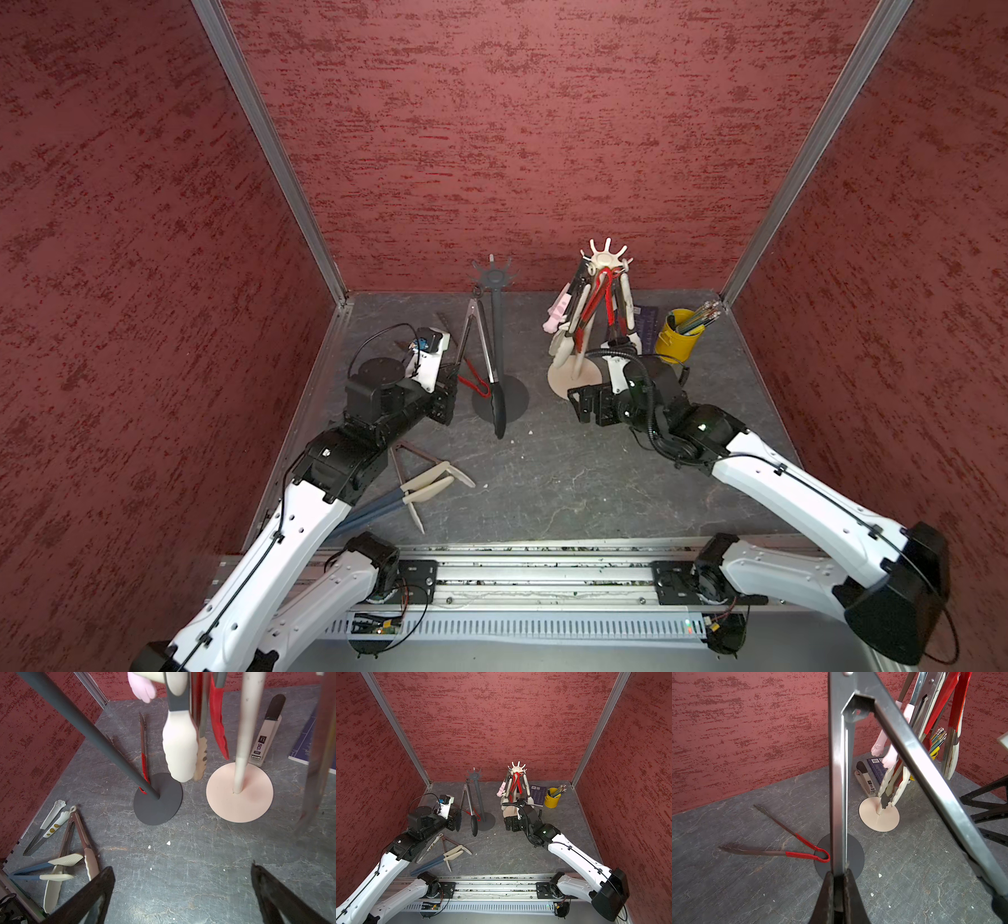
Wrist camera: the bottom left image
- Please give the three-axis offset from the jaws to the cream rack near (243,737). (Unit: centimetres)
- Right 7.4 centimetres, up 6.9 centimetres and forward 12.3 centimetres.
